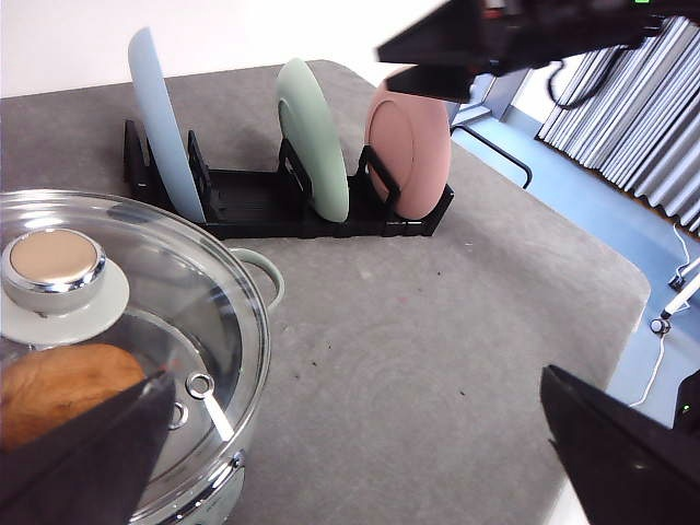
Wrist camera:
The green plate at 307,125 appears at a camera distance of 0.54 m.
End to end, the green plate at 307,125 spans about 0.19 m.
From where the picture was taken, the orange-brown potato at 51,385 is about 0.30 m away.
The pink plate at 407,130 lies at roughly 0.61 m from the camera.
